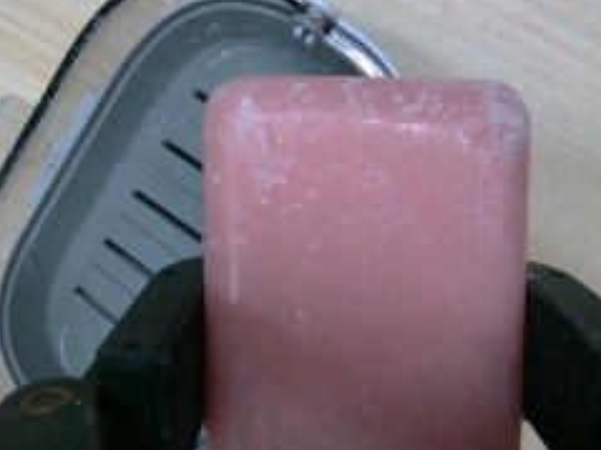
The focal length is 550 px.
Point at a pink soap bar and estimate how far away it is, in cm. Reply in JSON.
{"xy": [365, 169], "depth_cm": 7.6}
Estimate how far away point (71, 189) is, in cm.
14.8
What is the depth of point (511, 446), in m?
0.080
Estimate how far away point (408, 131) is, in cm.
7.5
